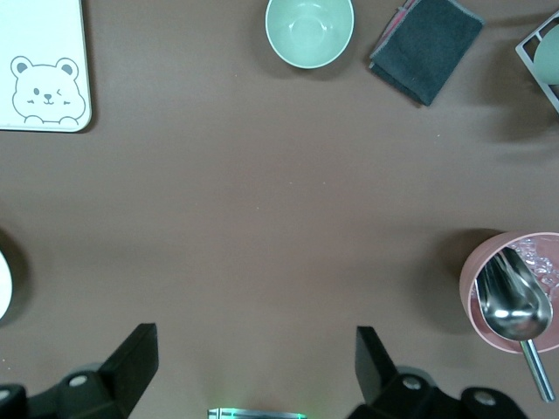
Operator: I'm checking: pixel <125, 326> further than 100 cm from the camera? (Y/N)
Robot: N.
Operator: Camera distance of pixel <29, 46> (cm)? No need to be exact. Digits only.
Robot: 51
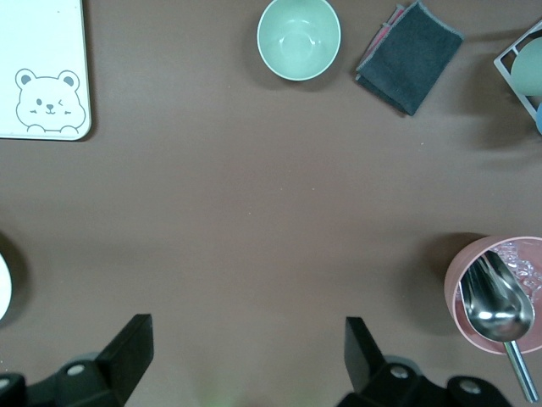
Operator: I'm checking: pixel <466, 32> further than 20 cm from the camera? (Y/N)
Robot: Y.
Operator: Camera distance of pixel <278, 223> (cm)? No need to be exact. Digits only.
Robot: 56
